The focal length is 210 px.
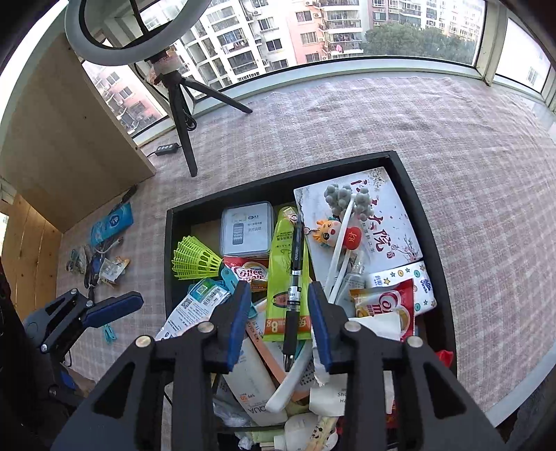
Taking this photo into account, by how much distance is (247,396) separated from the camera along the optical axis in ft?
0.552

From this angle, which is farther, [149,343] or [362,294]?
[362,294]

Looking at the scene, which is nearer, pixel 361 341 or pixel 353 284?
pixel 361 341

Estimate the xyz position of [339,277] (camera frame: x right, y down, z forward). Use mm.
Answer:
(59, 45, 198)

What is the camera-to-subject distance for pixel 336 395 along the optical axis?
0.134m

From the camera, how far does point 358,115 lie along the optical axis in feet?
1.034

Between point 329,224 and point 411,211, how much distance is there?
0.097 metres

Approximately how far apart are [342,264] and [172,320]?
200 mm

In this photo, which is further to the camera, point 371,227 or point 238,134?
point 238,134

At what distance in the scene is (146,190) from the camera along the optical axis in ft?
1.246

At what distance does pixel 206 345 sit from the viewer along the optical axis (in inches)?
2.65

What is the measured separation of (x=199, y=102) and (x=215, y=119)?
0.266 ft

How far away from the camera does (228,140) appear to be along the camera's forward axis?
363 millimetres

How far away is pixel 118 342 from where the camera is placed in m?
0.278

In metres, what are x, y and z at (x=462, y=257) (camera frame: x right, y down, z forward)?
(0.240, 0.035, 0.202)

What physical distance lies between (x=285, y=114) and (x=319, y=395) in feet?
1.351

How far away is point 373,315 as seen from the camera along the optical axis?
0.160 meters

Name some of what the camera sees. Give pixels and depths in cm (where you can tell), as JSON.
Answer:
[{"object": "green pouch", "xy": [287, 263]}, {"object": "blue tissue pack", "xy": [111, 221], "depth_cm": 35.2}, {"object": "wooden cabinet", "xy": [66, 139]}, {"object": "white tin", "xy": [246, 229], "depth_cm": 25.9}, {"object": "blue clip", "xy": [109, 333], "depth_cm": 27.8}, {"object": "yellow shuttlecock", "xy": [195, 259], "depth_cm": 23.6}]
